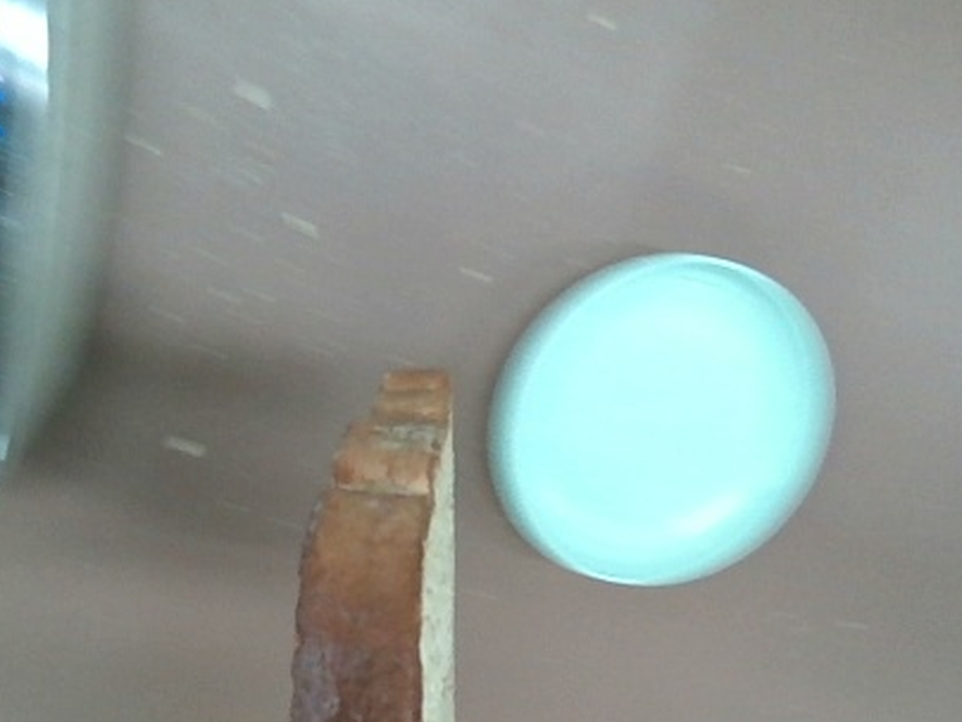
From the image, the width of the blue plate at (660, 418) is estimated at 8.3 inches.
By my estimate, the bread slice at (370, 718) is 4.6 inches from the camera.
